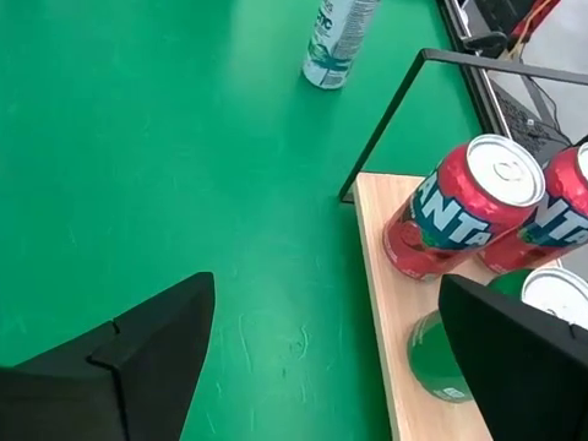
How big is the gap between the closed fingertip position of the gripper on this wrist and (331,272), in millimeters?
269

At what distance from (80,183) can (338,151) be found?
0.264 meters

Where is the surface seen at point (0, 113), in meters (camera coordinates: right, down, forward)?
(-0.279, -0.102, 0.373)

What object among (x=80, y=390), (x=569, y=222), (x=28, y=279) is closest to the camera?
(x=80, y=390)

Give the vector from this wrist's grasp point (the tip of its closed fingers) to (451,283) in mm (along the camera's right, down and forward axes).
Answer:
(30, -3, -8)

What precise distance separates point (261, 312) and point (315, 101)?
0.267 m

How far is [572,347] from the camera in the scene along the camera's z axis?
6.6 cm

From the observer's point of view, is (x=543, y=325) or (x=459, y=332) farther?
(x=459, y=332)

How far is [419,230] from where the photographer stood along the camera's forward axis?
0.289 meters

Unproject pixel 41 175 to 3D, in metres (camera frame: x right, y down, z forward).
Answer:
(-0.227, -0.040, 0.353)

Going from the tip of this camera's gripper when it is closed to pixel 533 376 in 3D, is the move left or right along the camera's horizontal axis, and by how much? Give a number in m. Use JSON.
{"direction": "right", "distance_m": 0.033}

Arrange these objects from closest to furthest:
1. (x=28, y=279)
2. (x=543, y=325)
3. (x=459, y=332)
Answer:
(x=543, y=325) → (x=459, y=332) → (x=28, y=279)

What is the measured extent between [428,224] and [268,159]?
0.197 metres

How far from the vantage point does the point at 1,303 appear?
29.7 centimetres

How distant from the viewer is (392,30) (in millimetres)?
585

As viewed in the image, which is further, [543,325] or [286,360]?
[286,360]

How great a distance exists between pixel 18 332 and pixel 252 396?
0.182m

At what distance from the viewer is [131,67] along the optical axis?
0.436m

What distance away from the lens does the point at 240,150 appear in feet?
1.369

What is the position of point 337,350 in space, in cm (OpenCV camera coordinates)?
(3.7, 11.2, 34.1)

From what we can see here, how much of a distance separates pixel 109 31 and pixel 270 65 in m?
0.189

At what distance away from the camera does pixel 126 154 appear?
38.3 centimetres

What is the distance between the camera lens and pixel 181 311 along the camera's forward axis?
8.1cm

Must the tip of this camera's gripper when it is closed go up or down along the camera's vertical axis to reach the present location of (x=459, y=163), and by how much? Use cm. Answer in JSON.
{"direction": "up", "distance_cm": 5.6}

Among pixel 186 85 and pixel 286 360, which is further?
pixel 186 85

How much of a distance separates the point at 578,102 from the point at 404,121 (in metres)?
2.272

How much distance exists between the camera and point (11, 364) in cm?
28.0
